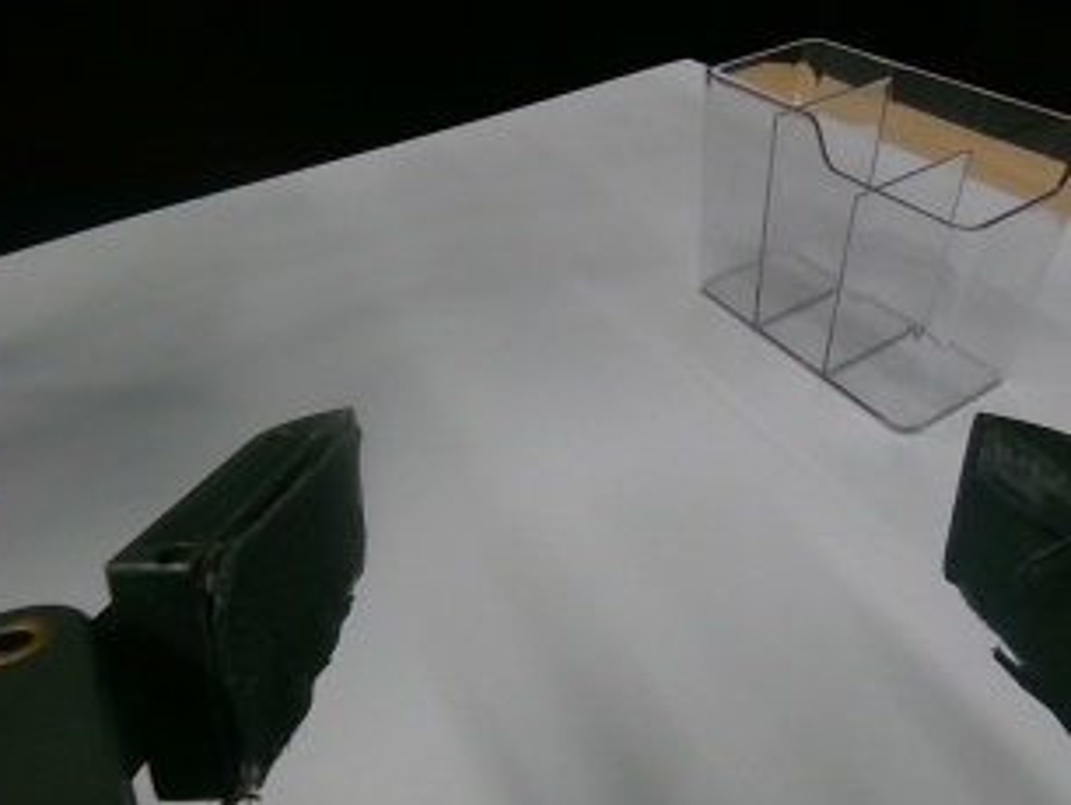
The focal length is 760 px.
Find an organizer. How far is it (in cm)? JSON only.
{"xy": [904, 281], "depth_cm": 25.1}
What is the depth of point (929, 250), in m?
0.238
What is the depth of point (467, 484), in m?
0.281
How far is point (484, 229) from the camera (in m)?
0.420
